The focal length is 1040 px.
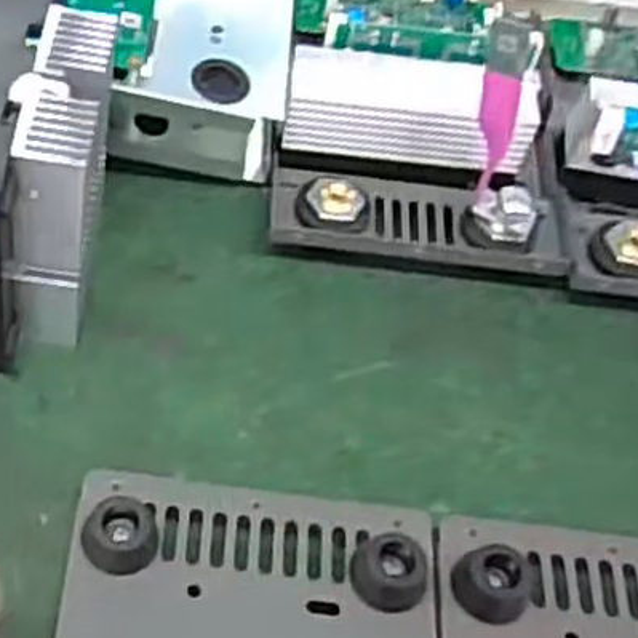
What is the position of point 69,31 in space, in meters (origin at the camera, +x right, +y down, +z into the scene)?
(-0.106, -0.123, 0.439)

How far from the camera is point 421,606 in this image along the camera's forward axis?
1.392 ft

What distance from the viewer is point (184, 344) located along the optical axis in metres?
0.501

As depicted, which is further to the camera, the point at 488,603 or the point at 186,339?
the point at 186,339

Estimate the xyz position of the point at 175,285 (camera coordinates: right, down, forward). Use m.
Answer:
(-0.073, -0.017, 0.524)

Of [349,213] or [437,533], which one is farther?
[349,213]

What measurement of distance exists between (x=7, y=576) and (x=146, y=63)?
262 mm

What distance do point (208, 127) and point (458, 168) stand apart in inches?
5.25

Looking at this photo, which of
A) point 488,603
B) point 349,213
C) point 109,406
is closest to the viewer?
point 488,603

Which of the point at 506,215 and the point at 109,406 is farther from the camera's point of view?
the point at 506,215

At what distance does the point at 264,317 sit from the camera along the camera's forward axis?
0.518 meters

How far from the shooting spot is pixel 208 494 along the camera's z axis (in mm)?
437

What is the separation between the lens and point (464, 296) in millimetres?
557

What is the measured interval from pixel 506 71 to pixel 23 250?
0.230m

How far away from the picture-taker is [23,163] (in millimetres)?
397

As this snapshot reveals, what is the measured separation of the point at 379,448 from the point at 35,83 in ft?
0.728

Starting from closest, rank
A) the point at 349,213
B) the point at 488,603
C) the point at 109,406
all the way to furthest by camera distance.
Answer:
the point at 488,603
the point at 109,406
the point at 349,213

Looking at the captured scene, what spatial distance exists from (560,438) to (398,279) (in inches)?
4.56

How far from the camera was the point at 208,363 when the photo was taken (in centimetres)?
49.7

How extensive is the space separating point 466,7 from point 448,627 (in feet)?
1.238

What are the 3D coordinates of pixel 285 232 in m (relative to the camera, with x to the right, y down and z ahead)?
(-0.018, -0.043, 0.527)

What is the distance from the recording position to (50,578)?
1.349ft

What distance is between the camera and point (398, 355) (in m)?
0.523
